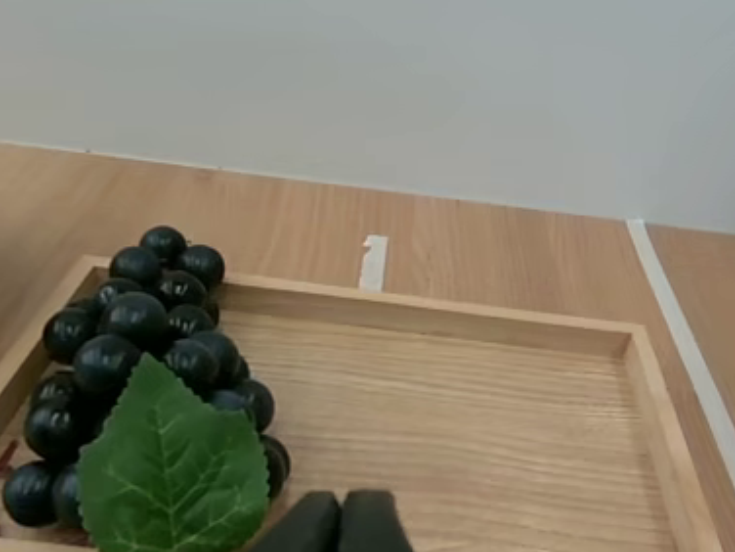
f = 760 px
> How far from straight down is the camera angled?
57 deg
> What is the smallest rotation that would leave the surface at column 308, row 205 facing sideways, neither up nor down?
90 deg
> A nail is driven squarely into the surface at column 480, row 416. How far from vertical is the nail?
1 deg
